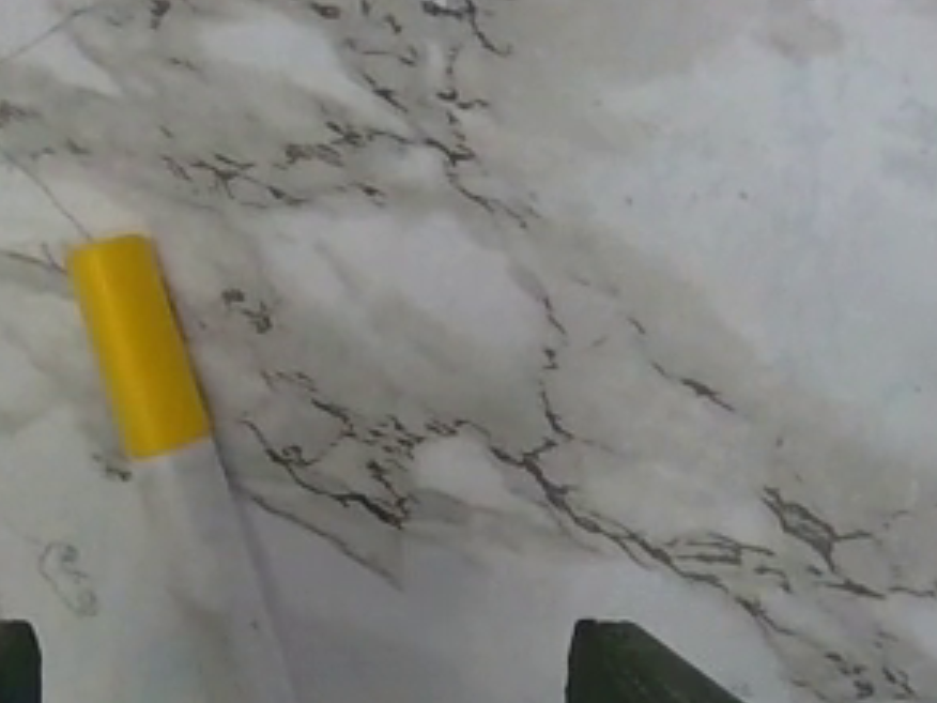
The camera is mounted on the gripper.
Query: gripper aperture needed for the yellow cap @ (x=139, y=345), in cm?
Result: 1.2
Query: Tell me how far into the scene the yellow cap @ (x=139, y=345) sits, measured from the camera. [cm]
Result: 17.6
